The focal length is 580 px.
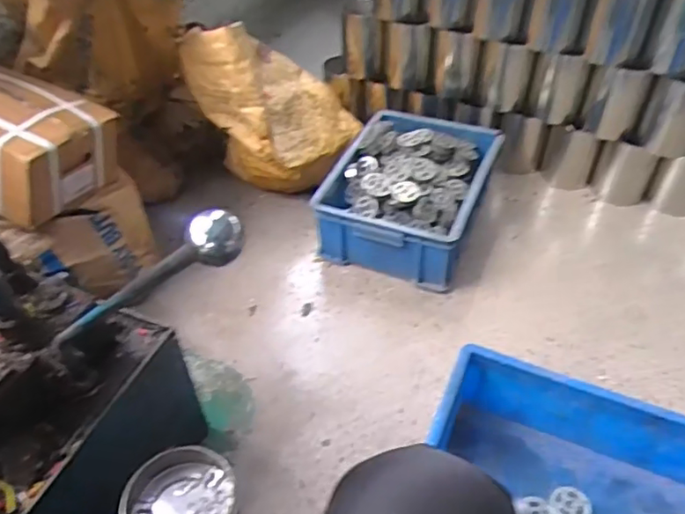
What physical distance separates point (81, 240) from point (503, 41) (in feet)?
3.272

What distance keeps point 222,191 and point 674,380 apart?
1.035 metres

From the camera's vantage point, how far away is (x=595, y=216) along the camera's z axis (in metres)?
1.400

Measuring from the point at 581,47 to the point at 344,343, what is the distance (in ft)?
2.631

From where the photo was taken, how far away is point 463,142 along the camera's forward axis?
1.313m

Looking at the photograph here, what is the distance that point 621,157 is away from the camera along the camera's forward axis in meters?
1.322

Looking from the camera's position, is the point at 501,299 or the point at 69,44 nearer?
the point at 69,44

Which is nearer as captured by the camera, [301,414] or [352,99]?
[301,414]

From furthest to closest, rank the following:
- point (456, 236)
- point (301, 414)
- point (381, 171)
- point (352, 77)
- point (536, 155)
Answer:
point (352, 77) > point (536, 155) > point (381, 171) > point (456, 236) > point (301, 414)

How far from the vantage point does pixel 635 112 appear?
1.254 metres

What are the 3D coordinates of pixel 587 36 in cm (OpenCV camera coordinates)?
(51.4, -46.2, 121.0)

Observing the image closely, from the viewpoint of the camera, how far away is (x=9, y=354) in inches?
24.91

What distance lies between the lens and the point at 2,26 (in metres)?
1.342

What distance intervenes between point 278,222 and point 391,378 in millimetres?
499

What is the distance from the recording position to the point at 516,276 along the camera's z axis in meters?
1.285

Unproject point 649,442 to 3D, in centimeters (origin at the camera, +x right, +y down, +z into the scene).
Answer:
(44.2, 26.7, 83.1)

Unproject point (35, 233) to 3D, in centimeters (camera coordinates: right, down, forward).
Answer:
(-54.8, -4.2, 103.1)

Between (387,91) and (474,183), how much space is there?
0.430 metres

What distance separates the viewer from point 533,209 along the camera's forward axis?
4.565ft

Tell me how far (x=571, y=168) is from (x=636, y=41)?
0.324 m

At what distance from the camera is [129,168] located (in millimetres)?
1301

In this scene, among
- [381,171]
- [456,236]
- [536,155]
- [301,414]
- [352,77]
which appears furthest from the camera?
[352,77]

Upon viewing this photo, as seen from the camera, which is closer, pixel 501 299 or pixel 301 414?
pixel 301 414
